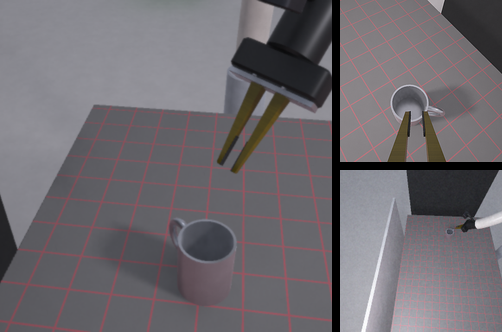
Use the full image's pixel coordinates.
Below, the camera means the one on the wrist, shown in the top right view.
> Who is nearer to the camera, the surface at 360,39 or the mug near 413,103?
the mug near 413,103
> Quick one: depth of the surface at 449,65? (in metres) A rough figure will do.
about 0.37 m
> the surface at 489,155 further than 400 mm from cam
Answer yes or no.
no
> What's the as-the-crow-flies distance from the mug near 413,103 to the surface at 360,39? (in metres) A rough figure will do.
about 0.23 m
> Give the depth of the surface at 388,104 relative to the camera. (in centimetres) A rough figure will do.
about 32 cm
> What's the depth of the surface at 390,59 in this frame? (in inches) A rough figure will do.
about 14 in
